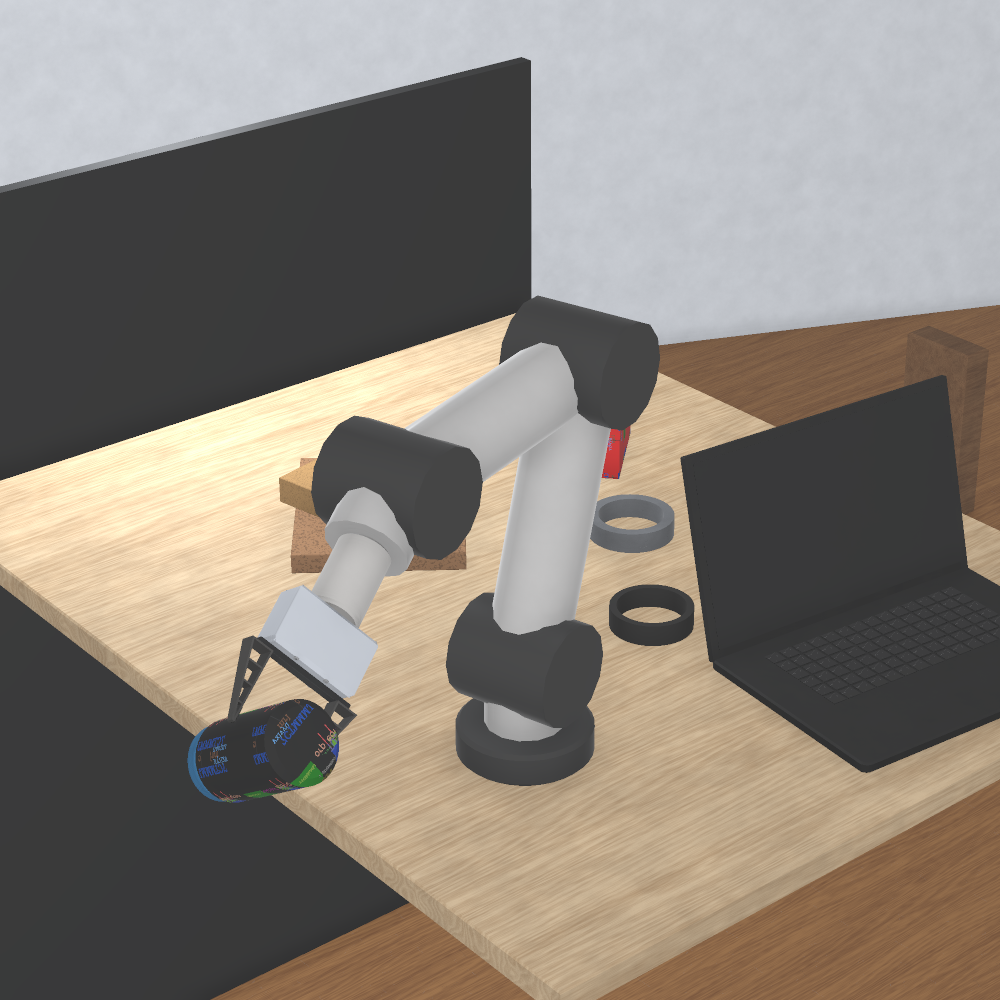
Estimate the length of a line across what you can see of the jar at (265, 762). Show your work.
True size ≈ 7.1 cm
Opposite edges: (252, 710), (273, 794)
Size in the image = √((273 - 252)² + (794 - 710)²) = 87 px
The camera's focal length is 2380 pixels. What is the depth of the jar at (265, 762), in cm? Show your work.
Distance from the camera = focal length × true size / size in the image = 2380 × 7.1 / 87 = 194.2 cm
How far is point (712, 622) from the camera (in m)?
2.47
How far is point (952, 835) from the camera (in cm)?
378.3
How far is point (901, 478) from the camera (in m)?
2.58
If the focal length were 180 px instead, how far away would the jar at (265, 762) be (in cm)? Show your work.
Distance from the camera = focal length × true size / size in the image = 180 × 7.1 / 87 = 14.7 cm
